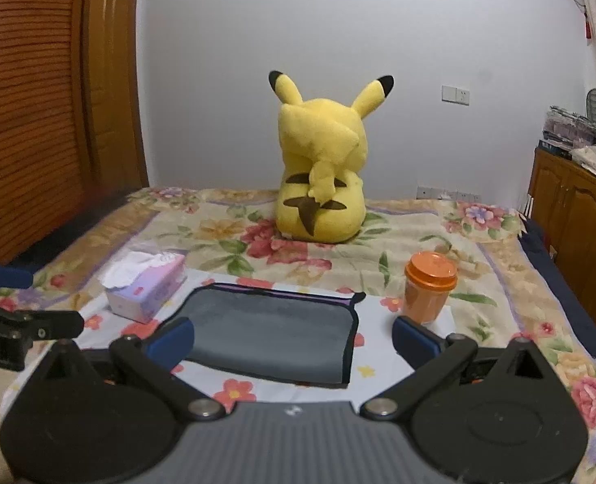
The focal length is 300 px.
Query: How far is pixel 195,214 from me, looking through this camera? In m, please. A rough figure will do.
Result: About 0.9 m
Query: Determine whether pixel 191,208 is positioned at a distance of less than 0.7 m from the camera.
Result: Nope
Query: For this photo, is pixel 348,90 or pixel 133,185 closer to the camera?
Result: Pixel 348,90
